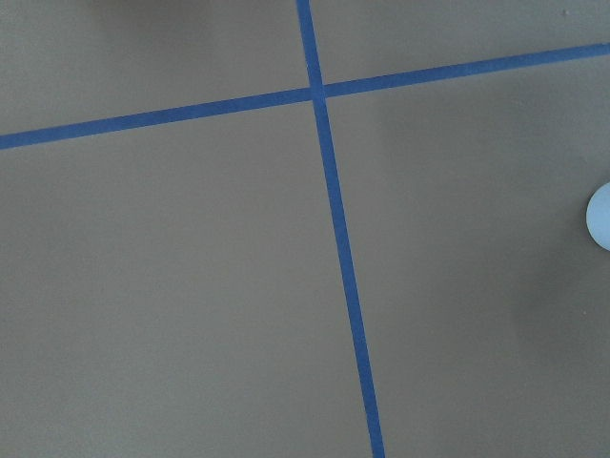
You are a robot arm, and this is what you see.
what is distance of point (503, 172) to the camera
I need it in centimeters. 35.0 cm
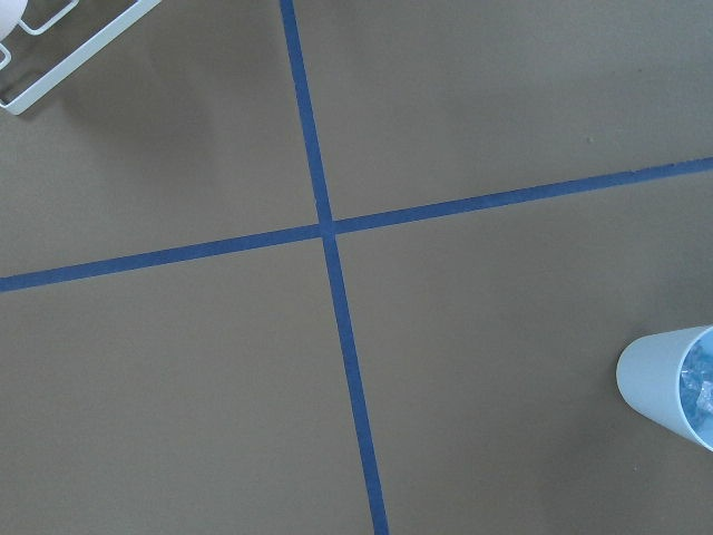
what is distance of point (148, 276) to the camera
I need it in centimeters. 36.1 cm
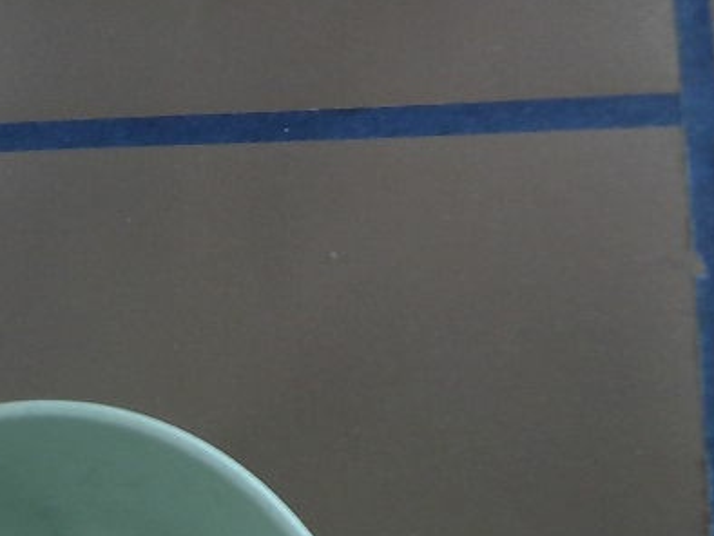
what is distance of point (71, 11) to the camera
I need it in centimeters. 27.4 cm
